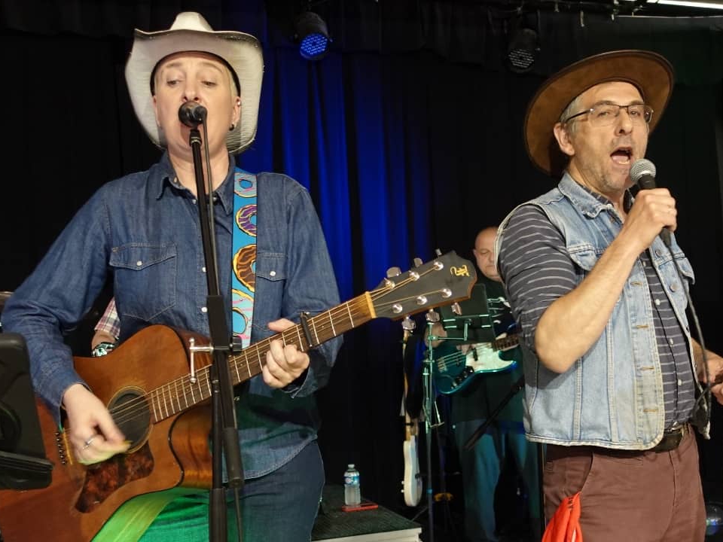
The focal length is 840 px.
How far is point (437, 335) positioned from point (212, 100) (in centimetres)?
428

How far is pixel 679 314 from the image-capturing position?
241 cm

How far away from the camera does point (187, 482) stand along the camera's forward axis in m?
2.29

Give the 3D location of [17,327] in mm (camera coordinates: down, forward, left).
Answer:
(162, 2452, 994)

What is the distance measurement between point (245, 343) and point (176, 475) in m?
0.40

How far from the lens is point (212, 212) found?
2001 mm

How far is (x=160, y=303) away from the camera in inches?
95.5

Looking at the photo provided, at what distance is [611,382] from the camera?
2.31 metres

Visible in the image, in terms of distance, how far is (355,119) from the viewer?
7632 millimetres

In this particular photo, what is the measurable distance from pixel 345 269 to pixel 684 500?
5.25m

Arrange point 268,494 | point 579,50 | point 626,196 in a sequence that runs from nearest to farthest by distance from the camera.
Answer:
point 268,494 < point 626,196 < point 579,50

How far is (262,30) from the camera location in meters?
6.99

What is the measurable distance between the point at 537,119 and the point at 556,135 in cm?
8

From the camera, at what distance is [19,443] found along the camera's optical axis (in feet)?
6.50

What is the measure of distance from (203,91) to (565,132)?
117 cm

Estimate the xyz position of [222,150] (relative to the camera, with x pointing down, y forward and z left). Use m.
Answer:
(-0.37, 2.56, 0.42)

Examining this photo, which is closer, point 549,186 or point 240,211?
point 240,211

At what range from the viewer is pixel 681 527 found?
2.30 metres

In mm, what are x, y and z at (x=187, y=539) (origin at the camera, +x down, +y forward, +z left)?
(760, 2391, 494)

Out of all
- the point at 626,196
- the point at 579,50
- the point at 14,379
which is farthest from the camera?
the point at 579,50

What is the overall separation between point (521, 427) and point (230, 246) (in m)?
4.17

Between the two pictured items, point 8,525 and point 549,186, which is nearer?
point 8,525
